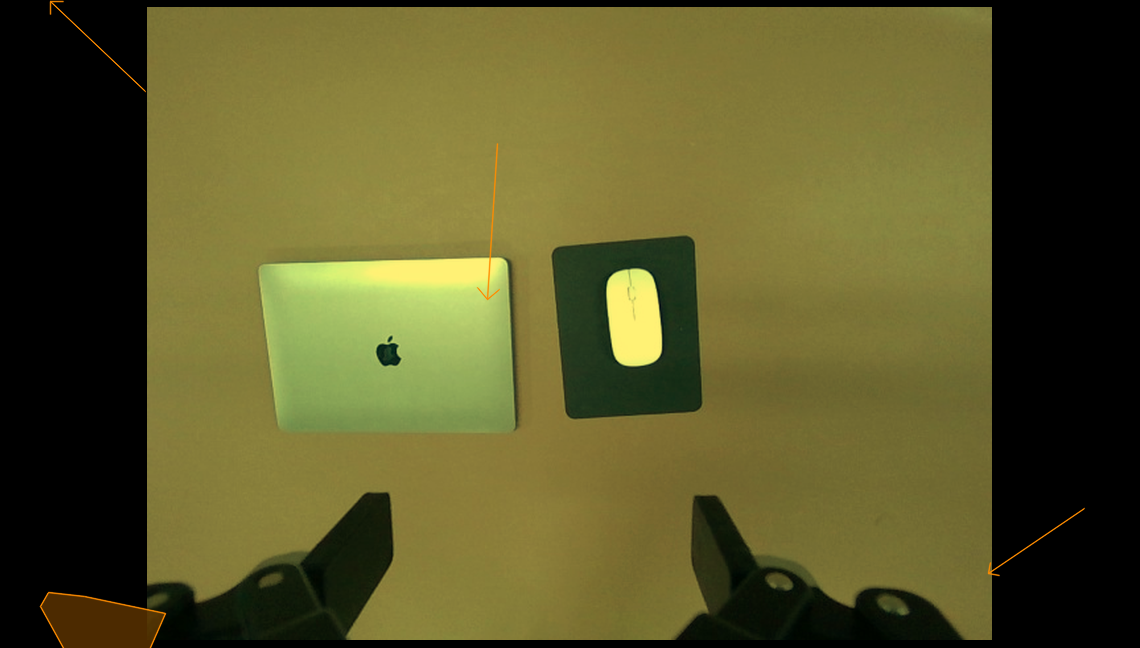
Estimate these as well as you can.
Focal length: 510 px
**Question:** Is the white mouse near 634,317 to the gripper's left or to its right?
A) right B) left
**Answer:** A) right

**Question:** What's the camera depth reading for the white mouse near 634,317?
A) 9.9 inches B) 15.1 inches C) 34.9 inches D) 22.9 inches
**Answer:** D) 22.9 inches

